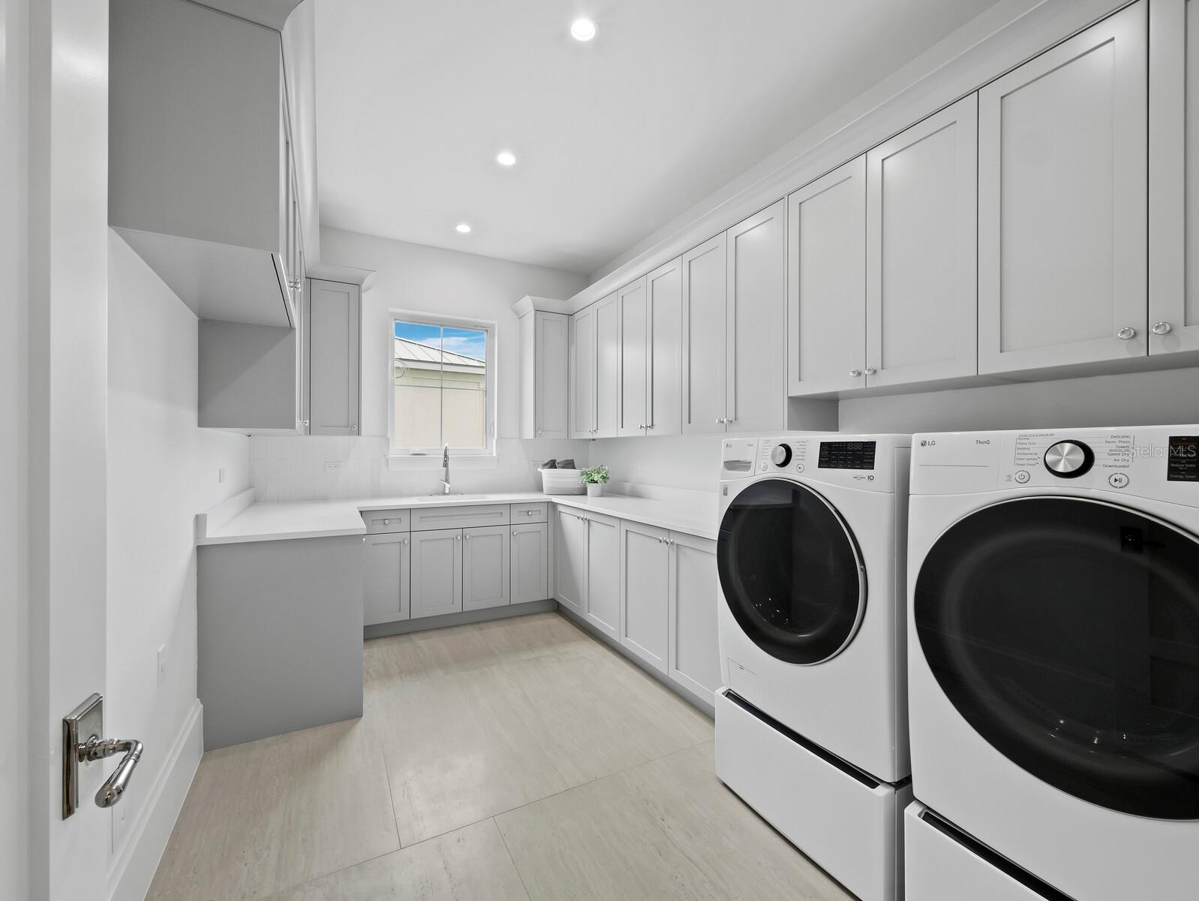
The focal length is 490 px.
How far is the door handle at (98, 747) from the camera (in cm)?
58.7
